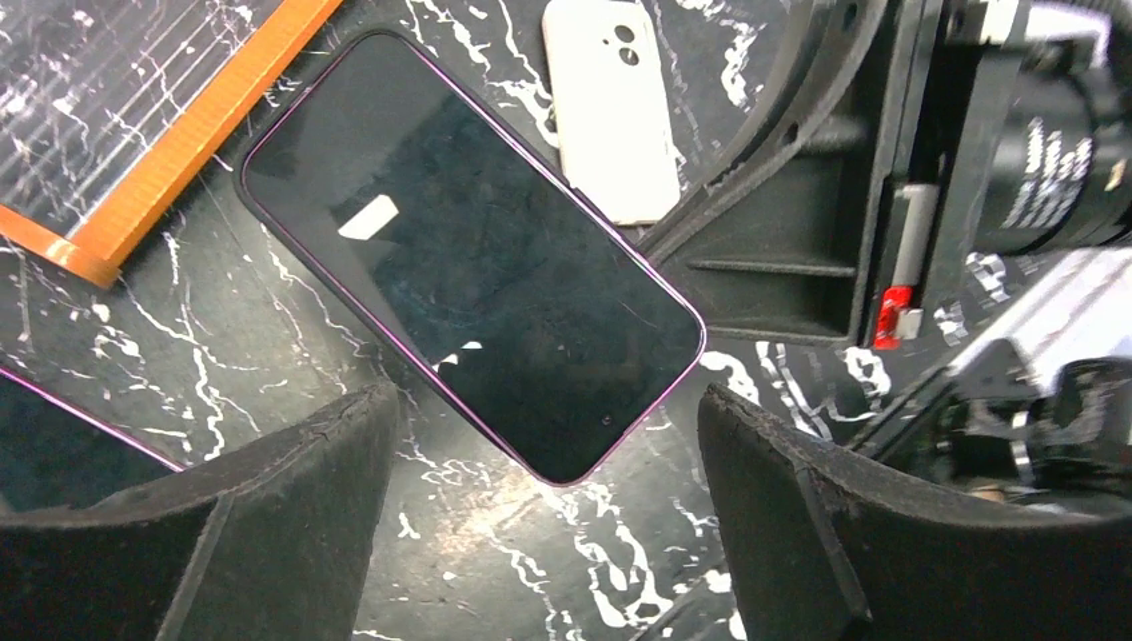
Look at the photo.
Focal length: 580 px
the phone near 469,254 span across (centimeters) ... 7.1
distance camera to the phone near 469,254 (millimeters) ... 175
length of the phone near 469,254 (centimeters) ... 14.2
